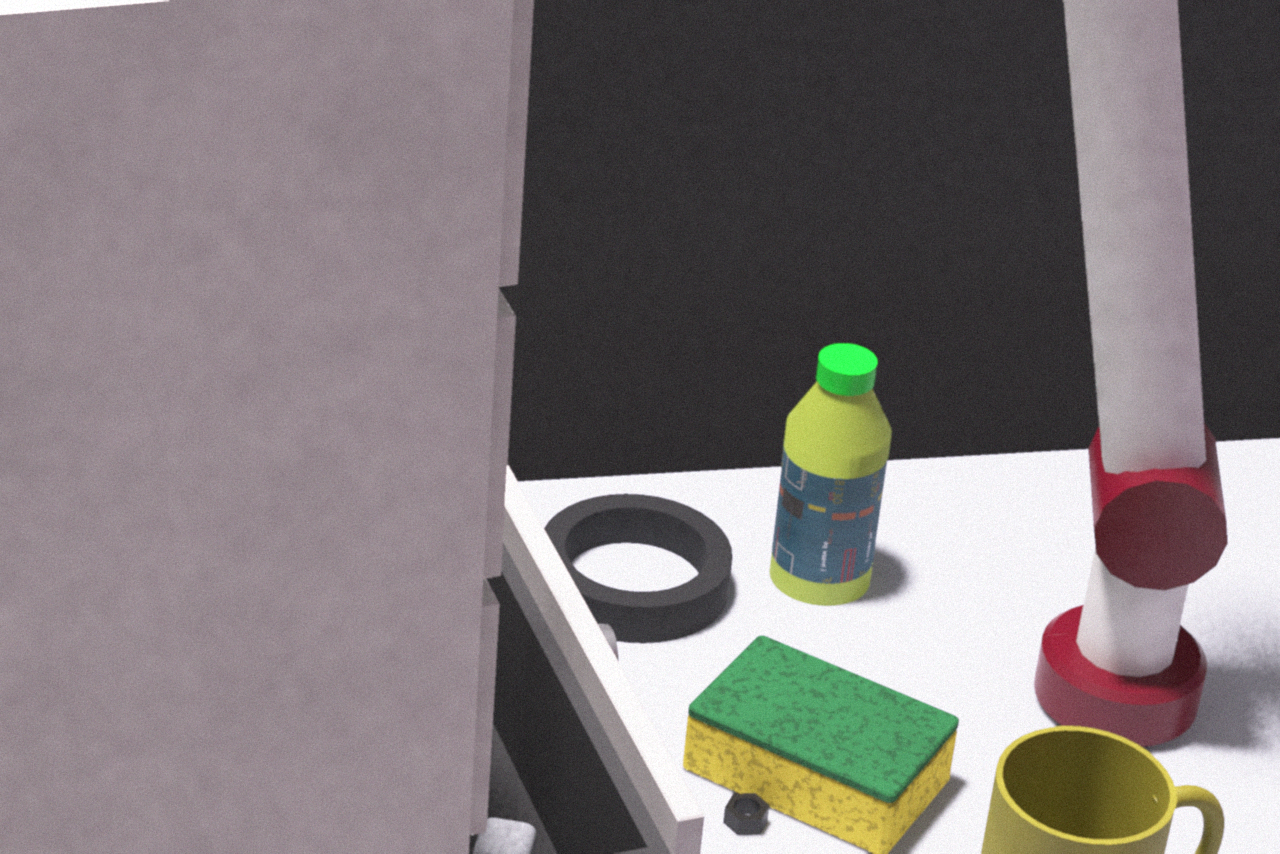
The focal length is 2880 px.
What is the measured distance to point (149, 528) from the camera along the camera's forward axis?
3.304 ft

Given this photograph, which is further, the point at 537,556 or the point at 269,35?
the point at 537,556

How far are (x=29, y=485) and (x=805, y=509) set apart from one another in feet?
1.989

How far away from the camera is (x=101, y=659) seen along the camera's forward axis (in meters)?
1.031

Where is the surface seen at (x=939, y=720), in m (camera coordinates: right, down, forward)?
(0.146, 0.143, 1.401)

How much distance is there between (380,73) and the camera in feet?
3.088

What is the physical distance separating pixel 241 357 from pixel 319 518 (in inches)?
3.04

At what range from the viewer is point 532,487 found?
1.613m

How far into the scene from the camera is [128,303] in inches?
37.61

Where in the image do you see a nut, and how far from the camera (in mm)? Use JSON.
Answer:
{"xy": [743, 807], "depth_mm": 1391}

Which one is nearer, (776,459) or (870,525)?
(870,525)

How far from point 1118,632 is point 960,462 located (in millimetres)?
248

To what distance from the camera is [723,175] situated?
1.738 meters

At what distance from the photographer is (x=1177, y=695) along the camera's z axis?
1.443 metres

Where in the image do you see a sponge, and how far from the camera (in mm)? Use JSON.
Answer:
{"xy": [820, 743], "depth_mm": 1379}

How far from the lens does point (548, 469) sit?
6.008 ft

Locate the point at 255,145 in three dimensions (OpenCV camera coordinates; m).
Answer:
(-0.125, -0.092, 0.940)

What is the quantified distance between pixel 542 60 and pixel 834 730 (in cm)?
48.0

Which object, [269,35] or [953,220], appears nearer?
[269,35]
